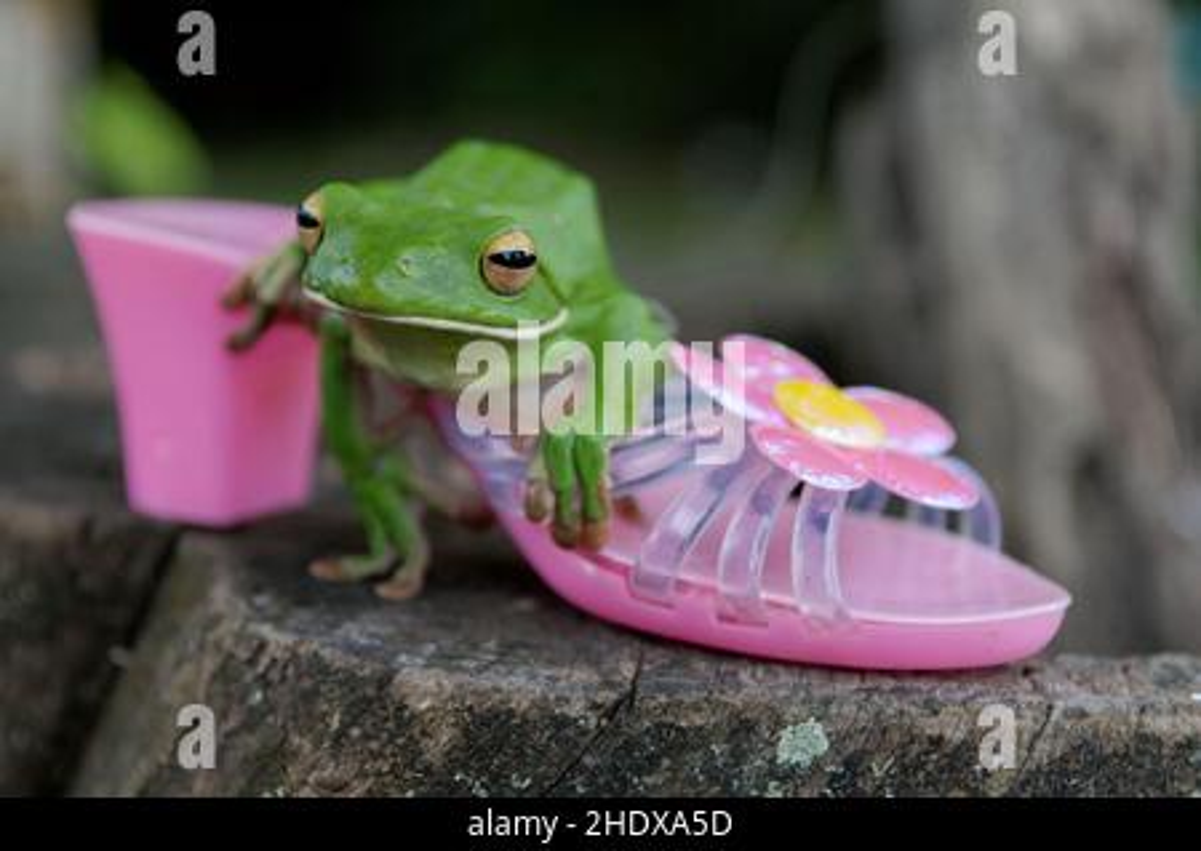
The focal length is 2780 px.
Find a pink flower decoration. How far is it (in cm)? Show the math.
Pixel: (831, 422)
Edges: (673, 350), (978, 494)
Size in the image = √((978 − 673)² + (494 − 350)²) = 337 px
Physical size ≈ 5.2 cm
Distance from the camera = focal length × physical size ÷ size in the image = 2780 × 5.2 ÷ 337 = 42.9 cm
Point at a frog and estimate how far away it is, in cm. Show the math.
Pixel: (439, 305)
Edges: (423, 582), (449, 150)
Size in the image = √((449 − 423)² + (582 − 150)²) = 433 px
Physical size ≈ 6.6 cm
Distance from the camera = focal length × physical size ÷ size in the image = 2780 × 6.6 ÷ 433 = 42.4 cm
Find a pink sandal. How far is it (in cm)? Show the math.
Pixel: (695, 529)
Edges: (102, 321), (1063, 609)
Size in the image = √((1063 − 102)² + (609 − 321)²) = 1003 px
Physical size ≈ 15.7 cm
Distance from the camera = focal length × physical size ÷ size in the image = 2780 × 15.7 ÷ 1003 = 43.5 cm
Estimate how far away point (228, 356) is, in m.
0.474
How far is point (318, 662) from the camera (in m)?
0.418
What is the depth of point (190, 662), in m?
0.440
